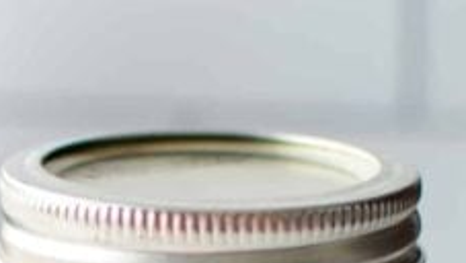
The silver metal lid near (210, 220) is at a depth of 0.475 metres.
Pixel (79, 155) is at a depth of 0.532 metres.
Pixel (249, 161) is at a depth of 0.536 metres.
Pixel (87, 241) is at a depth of 0.484 metres.
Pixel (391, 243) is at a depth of 0.491 metres.
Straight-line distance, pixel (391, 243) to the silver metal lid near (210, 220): 0.035 metres.
